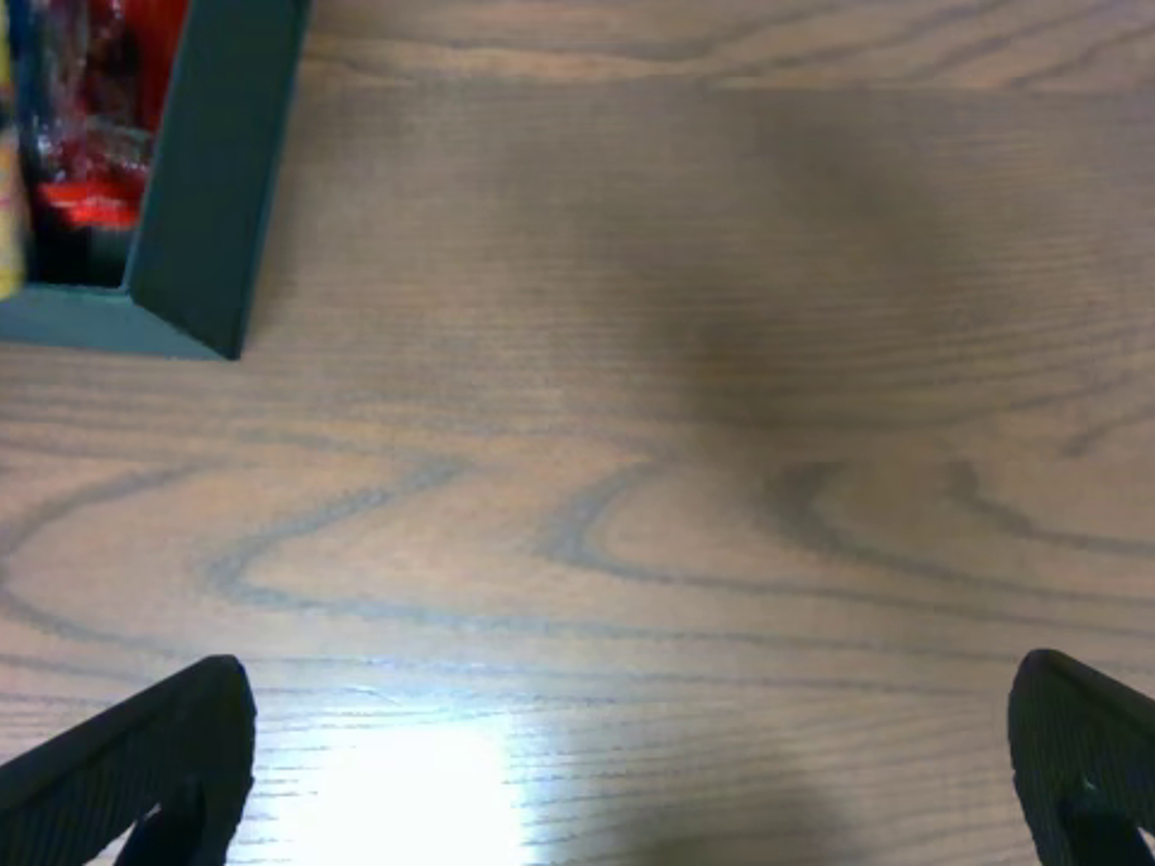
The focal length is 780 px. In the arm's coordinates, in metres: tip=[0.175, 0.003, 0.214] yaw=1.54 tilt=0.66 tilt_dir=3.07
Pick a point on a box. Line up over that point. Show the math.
Box: pixel (174, 313)
Where the gripper would land: (603, 644)
Gap right in the picture: about -0.159 m
Gap up in the picture: about 0.117 m
Picture right, in the arm's axes = (cos(yaw), sin(yaw)) = (cos(1.54), sin(1.54)) = (0.031, 1.000)
Picture up, in the arm's axes = (-sin(yaw), cos(yaw)) = (-1.000, 0.031)
Move = gap right * picture right + gap up * picture up = -0.159 * (0.031, 1.000) + 0.117 * (-1.000, 0.031) = (-0.122, -0.155) m
Goal = tip + move = (0.175, 0.003) + (-0.122, -0.155) = (0.053, -0.152) m
Distance to move = sqrt((-0.122)^2 + (-0.155)^2) = 0.197 m
Already lined up (within 0.02 m)? 0.197 >= 0.02, so no
